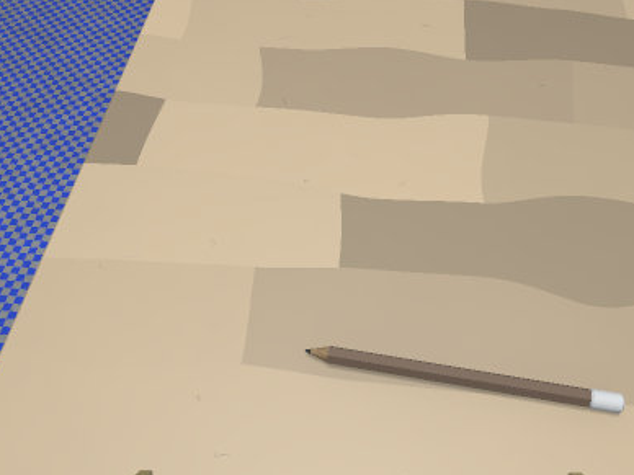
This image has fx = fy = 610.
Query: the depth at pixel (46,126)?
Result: Measured from the camera, pixel (46,126) is 65.0 in away.
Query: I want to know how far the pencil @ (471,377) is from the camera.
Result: The scene depth at the pencil @ (471,377) is 10.4 in.
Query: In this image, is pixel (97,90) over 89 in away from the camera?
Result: No.
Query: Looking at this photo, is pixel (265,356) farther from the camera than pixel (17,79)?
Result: No.
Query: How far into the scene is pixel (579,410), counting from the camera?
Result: The z-distance from the camera to pixel (579,410) is 10.3 in.
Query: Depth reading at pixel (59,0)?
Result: Judging by eye, pixel (59,0) is 77.4 in from the camera.
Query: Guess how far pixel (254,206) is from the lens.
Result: The z-distance from the camera to pixel (254,206) is 13.2 in.
